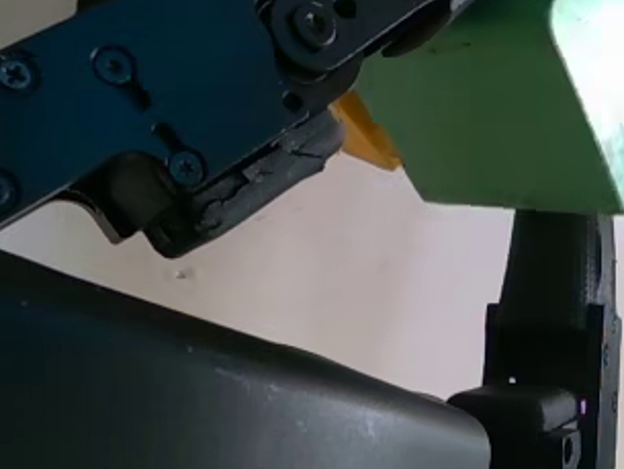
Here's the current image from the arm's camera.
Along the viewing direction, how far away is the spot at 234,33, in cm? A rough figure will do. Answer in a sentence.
The distance from the camera to the spot at 234,33 is 9 centimetres.

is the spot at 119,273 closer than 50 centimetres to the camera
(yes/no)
Yes

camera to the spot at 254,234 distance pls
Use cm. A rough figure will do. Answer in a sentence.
The distance between the lens and the spot at 254,234 is 29 centimetres.

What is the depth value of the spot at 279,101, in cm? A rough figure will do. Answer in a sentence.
Relative to the camera, the spot at 279,101 sits at a depth of 9 centimetres.

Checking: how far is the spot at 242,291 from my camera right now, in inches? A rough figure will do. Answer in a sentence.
The distance between the lens and the spot at 242,291 is 12 inches.

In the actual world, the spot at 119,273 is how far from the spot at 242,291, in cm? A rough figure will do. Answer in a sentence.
From the spot at 119,273 to the spot at 242,291 it is 4 centimetres.

